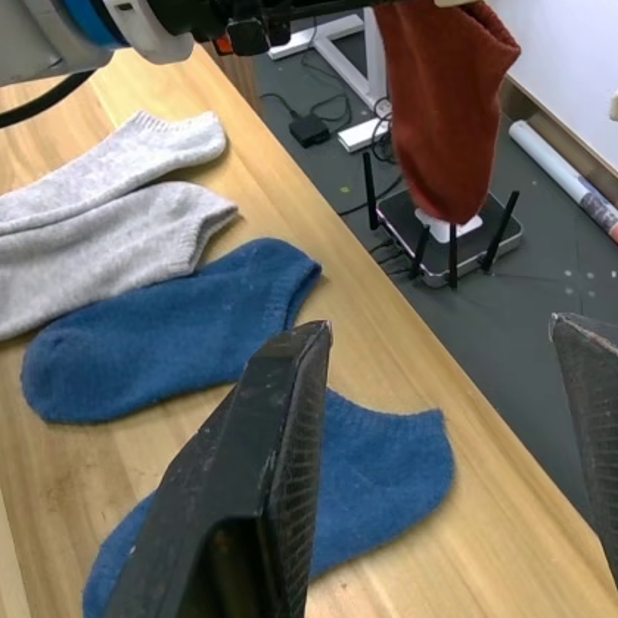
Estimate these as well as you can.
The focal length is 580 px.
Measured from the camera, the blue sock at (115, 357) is 33.2cm away.
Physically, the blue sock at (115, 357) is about 17.5cm in length.
